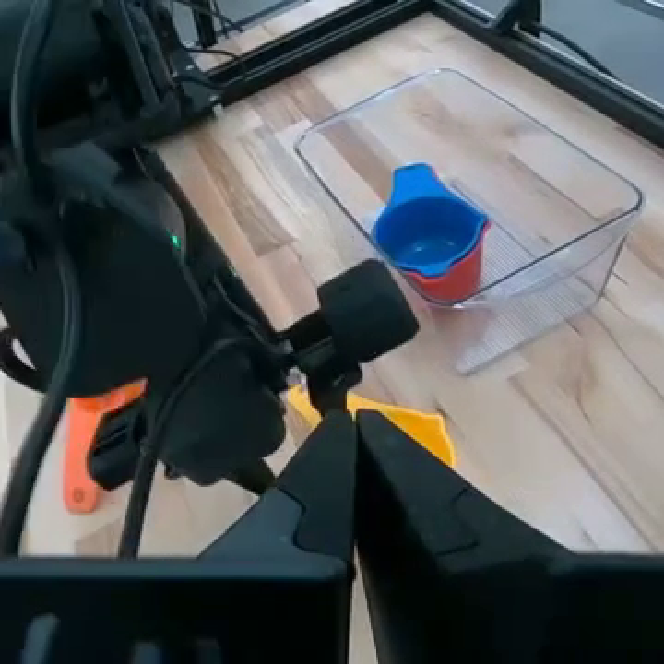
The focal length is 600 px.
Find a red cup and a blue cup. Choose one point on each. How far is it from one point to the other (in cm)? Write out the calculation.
Red cup: pixel (447, 273), depth ~ 44.0 cm
Blue cup: pixel (430, 225), depth ~ 48.2 cm
Gap in the image plane ~ 4.3 cm
Depth gap = 48.2 - 44.0 = 4.2 cm
Distance = sqrt(gap in the image plane**2 + depth gap**2) = sqrt(4.3**2 + 4.2**2) = 6.0 cm
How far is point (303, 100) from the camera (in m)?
0.734
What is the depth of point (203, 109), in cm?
75.8
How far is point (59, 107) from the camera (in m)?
0.232
